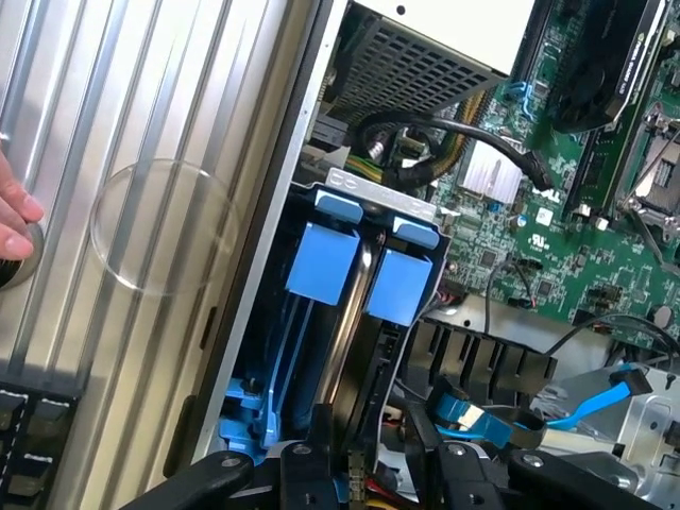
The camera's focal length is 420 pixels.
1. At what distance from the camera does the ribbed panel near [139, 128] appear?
~0.280 metres
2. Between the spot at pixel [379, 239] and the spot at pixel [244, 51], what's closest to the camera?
the spot at pixel [379, 239]
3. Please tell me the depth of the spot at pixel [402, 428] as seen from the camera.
~0.227 metres
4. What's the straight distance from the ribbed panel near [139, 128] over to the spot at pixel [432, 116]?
~0.196 metres
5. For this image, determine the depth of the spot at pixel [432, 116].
~0.209 metres
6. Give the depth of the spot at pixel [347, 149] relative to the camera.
~0.204 metres
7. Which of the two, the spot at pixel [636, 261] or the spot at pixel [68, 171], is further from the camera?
the spot at pixel [636, 261]
